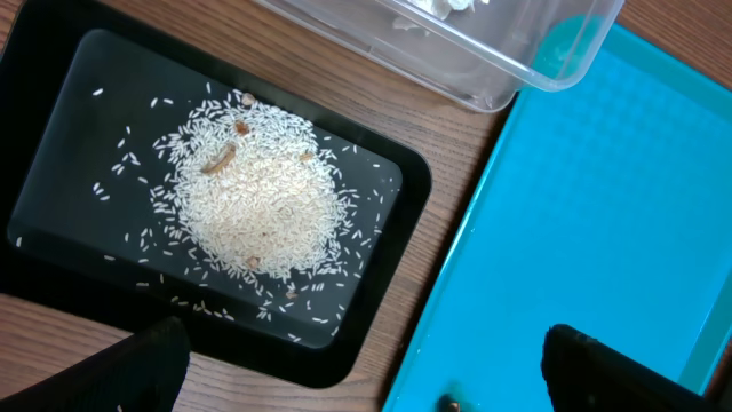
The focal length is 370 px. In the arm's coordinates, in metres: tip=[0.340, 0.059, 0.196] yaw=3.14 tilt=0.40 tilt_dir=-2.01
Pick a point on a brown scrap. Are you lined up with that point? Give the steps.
Brown scrap: at (214, 166)
Going straight down, the gripper lands at: (320, 225)
Gap right in the image ≈ -0.077 m
Gap up in the image ≈ 0.045 m
Image right, in the arm's axes = (cos(yaw), sin(yaw)) = (cos(3.14), sin(3.14)) = (-1.000, 0.002)
Image up, in the arm's axes = (-sin(yaw), cos(yaw)) = (-0.002, -1.000)
Move = gap right × image right + gap up × image up = -0.077 × (-1.000, 0.002) + 0.045 × (-0.002, -1.000) = (0.077, -0.045) m
Target = tip + move = (0.340, 0.059) + (0.077, -0.045) = (0.417, 0.014) m
Distance to move = √(0.077² + (-0.045)²) = 0.089 m
Lined up (within 0.02 m)? 0.089 ≥ 0.02, so no
